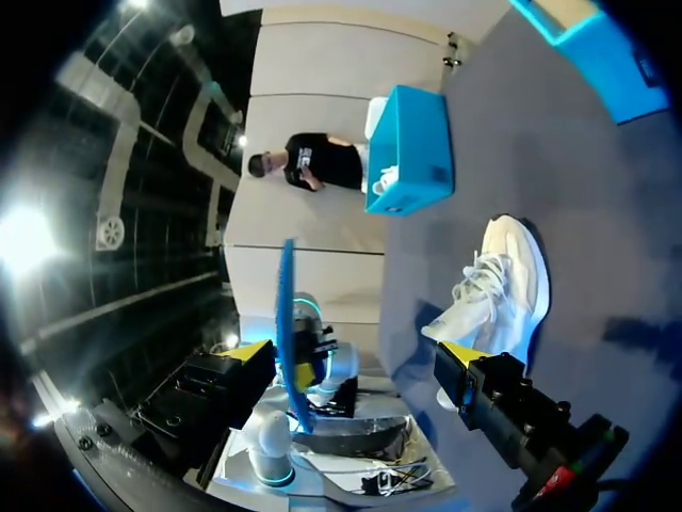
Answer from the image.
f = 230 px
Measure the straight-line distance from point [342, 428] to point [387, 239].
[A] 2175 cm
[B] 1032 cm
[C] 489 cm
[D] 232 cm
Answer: D
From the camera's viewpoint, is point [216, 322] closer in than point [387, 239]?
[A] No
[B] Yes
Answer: A
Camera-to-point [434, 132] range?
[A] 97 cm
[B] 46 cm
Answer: B
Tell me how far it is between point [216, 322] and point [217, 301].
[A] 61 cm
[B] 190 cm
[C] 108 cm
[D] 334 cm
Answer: A
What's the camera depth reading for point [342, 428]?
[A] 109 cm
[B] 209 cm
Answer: B
